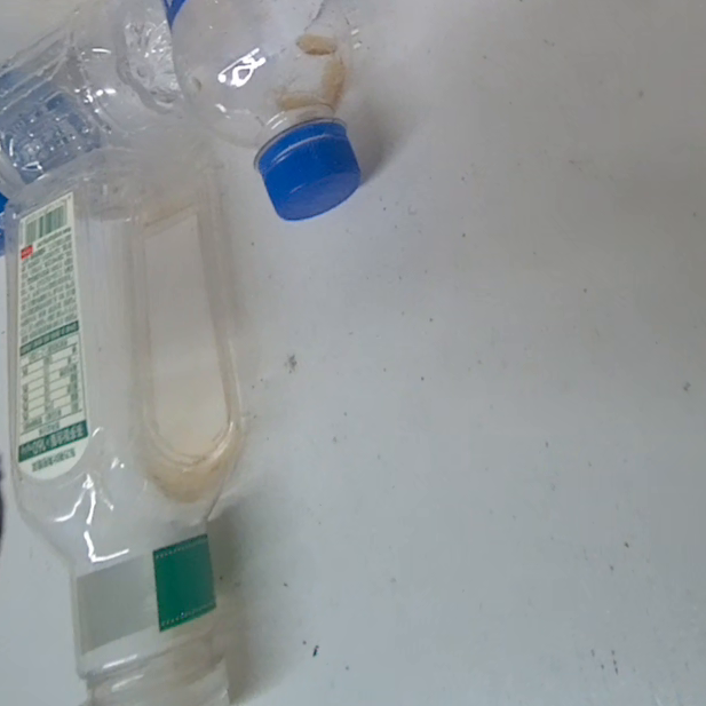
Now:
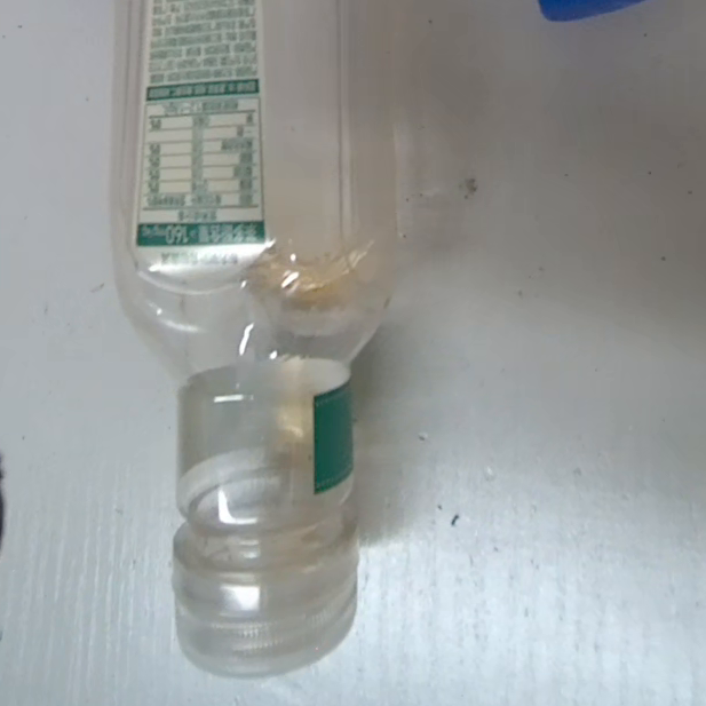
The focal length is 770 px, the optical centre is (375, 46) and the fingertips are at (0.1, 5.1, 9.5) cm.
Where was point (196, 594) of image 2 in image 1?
out of view
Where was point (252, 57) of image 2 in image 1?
[73, 306]
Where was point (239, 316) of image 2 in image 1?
[87, 497]
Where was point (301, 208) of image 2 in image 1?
[110, 403]
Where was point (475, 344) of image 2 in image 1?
[311, 491]
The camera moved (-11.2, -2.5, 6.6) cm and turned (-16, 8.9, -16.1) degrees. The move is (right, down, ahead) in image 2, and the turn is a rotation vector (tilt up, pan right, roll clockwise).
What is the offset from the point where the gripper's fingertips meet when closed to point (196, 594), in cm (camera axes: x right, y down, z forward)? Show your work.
In image 1: out of view, so can't triangulate
Depth ≈ 16.2 cm
Right of the camera ≈ -3.8 cm
Down from the camera ≈ 10.8 cm
Offset = (right, down, depth) − fingertips = (-3.8, 10.8, 16.2) − (0.1, 5.1, 9.5) = (-3.9, 5.7, 6.7) cm
Between the fingers? no
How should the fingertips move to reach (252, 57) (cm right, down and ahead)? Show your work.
In image 1: (73, 306)
Lens distortion: small
Without the rotation = (73, 306) rotated by (16, -8.9, 16.1) degrees = (-93, -18)
Disparity in x = -93 − 252 = -345 px
Pixels from centre = -93 − 375 = -468 px
Depth = (focal length × move right − pixels from centre × move ahead) ÷ disparity = (770 × (-11.2) − (-468) × 6.6) ÷ (-345) = (-8624 − (-3088.8)) ÷ (-345) = -5535.2 ÷ (-345) = 16.0 cm
Right of the camera = (x − centre x) × depth ÷ focal length = (252 − 375) × 16.0 ÷ 770 = -2.6 cm
Down from the camera = (y − centre y) × depth ÷ focal length = (57 − 46) × 16.0 ÷ 770 = 0.2 cm
Offset = (right, down, depth) − fingertips = (-2.6, 0.2, 16.0) − (0.1, 5.1, 9.5) = (-2.7, -4.9, 6.5) cm
Between the fingers? no
